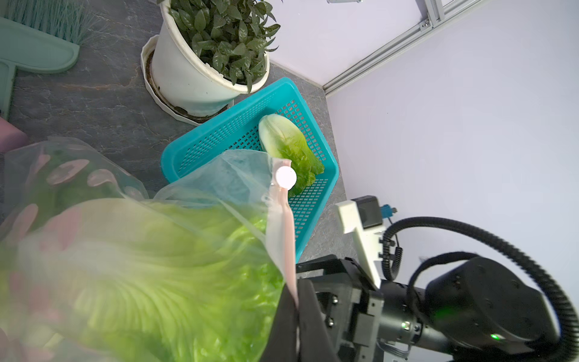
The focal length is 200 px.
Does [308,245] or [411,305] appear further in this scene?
[308,245]

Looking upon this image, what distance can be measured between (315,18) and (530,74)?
55.0cm

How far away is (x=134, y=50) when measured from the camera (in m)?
0.34

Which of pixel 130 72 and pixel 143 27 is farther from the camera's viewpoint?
pixel 143 27

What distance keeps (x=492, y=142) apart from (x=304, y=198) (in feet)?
1.75

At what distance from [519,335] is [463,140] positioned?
604 mm

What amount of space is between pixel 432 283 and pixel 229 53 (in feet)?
1.12

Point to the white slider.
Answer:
(286, 177)

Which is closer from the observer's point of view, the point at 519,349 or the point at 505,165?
the point at 519,349

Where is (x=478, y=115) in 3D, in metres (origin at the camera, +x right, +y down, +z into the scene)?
(0.519, -0.164, 0.564)

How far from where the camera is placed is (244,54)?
11.05 inches

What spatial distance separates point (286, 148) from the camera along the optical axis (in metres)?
0.42

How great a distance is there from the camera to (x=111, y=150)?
292mm

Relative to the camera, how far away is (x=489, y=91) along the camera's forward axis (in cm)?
54.9

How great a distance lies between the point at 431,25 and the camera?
59.1 centimetres

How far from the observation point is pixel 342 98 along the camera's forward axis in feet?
2.67

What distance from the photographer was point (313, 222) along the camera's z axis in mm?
419

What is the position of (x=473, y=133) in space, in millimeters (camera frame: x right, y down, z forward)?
(511, -119, 573)
